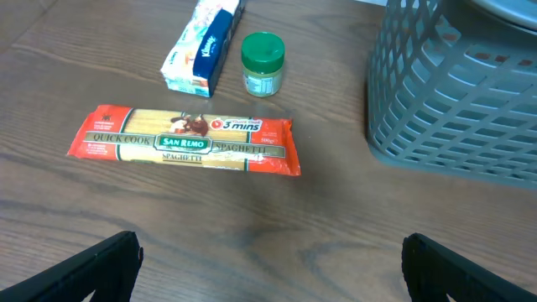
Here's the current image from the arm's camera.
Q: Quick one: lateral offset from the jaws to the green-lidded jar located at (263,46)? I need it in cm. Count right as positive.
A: -1.1
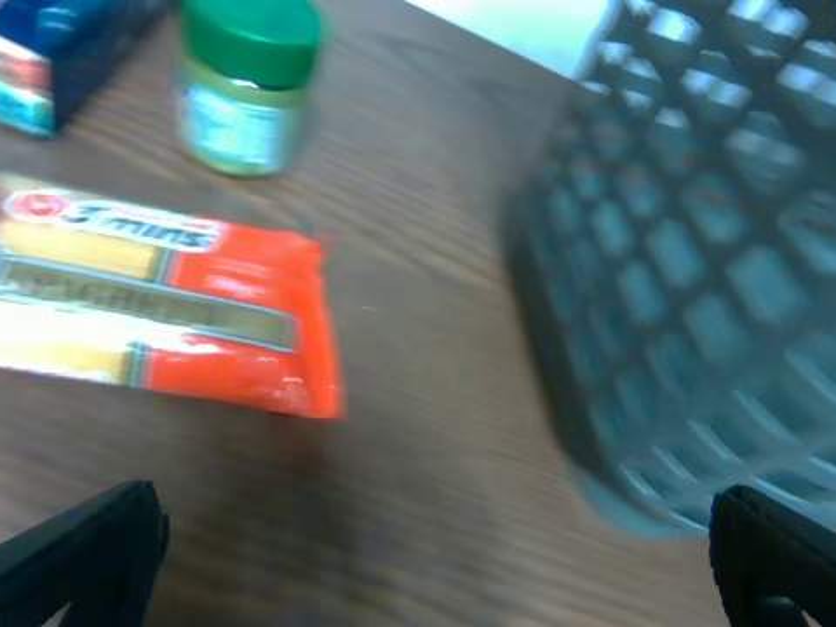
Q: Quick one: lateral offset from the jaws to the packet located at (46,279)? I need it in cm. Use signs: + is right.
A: -14.0
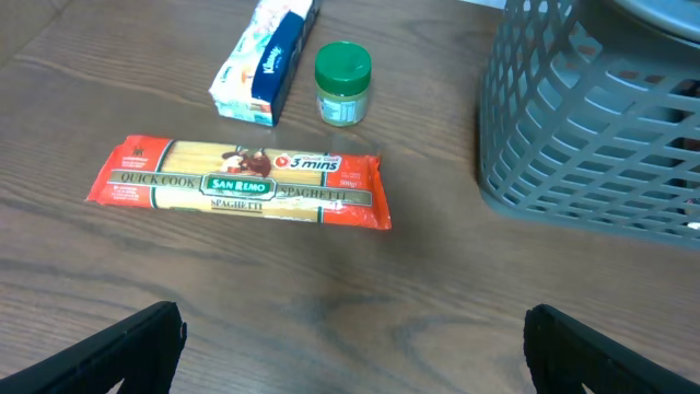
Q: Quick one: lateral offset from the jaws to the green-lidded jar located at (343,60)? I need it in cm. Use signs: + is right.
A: -1.1
